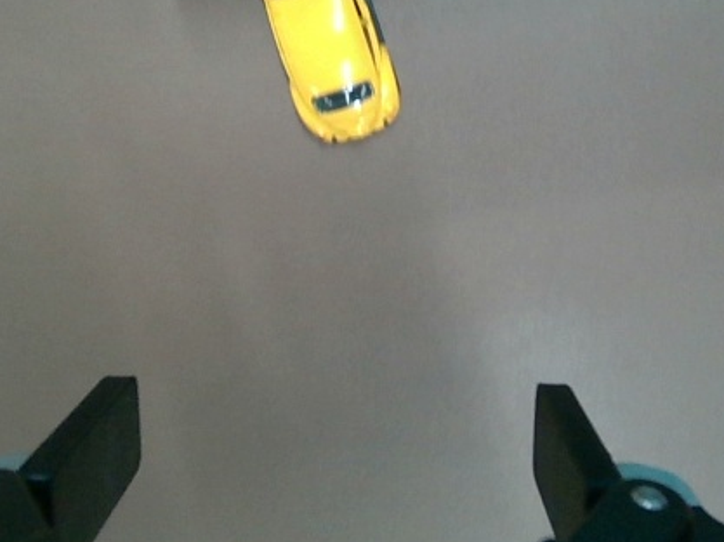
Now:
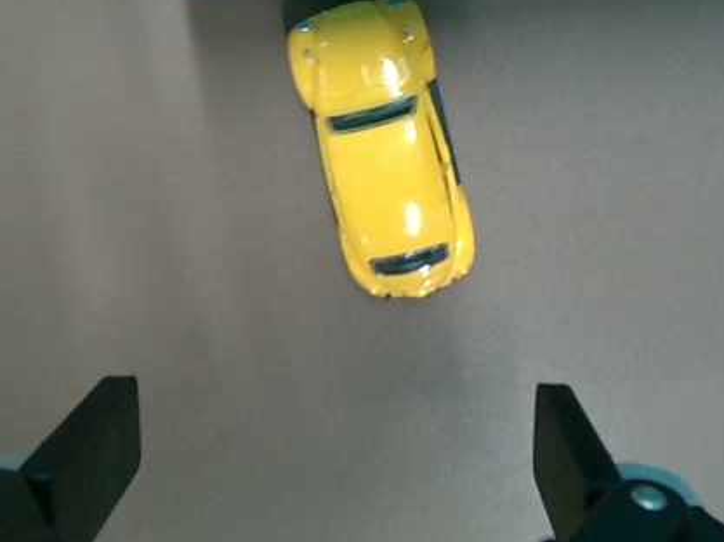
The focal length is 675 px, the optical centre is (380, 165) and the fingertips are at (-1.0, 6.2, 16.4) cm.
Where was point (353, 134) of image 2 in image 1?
out of view
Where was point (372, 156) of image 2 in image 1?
[305, 12]
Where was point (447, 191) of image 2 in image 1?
[367, 40]
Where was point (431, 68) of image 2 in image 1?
out of view
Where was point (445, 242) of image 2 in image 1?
[369, 80]
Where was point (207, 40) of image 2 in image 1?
out of view
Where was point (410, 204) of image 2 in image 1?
[338, 49]
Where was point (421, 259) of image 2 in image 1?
[351, 95]
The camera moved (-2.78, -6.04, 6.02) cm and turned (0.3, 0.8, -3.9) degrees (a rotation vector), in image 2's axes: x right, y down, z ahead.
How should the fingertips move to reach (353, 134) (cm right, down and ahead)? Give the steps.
Match in image 1: out of view, so can't triangulate
Estimated depth ≈ 22.1 cm
Right of the camera = (x - centre x) · depth / focal length = (353 - 380) · 22.1 / 675 = -0.9 cm
Down from the camera = (y - centre y) · depth / focal length = (134 - 165) · 22.1 / 675 = -1.0 cm
From the fingertips = (right, down, depth) - fingertips = (-0.9, -1.0, 22.1) - (-1.0, 6.2, 16.4) = (0.1, -7.2, 5.7) cm
Between the fingers? no
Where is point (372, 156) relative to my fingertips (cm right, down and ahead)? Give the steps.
Match in image 1: (305, 12)
Lens distortion: small
Corrected for the turn = (305, 12) rotated by (-0.3, -0.8, 3.9) degrees = (306, 10)
Shift in y = 10 - 156 = -146 px
Pixels from centre = 10 - 165 = -155 px
Depth = (focal length · move down - pixels from centre · move ahead) / shift = (675 · (-6.04) - (-155) · 6.02) / (-146) = (-4077 - (-933.1)) / (-146) = -3143.9 / (-146) = 21.5 cm
Right of the camera = (x - centre x) · depth / focal length = (372 - 380) · 21.5 / 675 = -0.3 cm
Down from the camera = (y - centre y) · depth / focal length = (156 - 165) · 21.5 / 675 = -0.3 cm
From the fingertips = (right, down, depth) - fingertips = (-0.3, -0.3, 21.5) - (-1.0, 6.2, 16.4) = (0.7, -6.5, 5.1) cm
Between the fingers? no
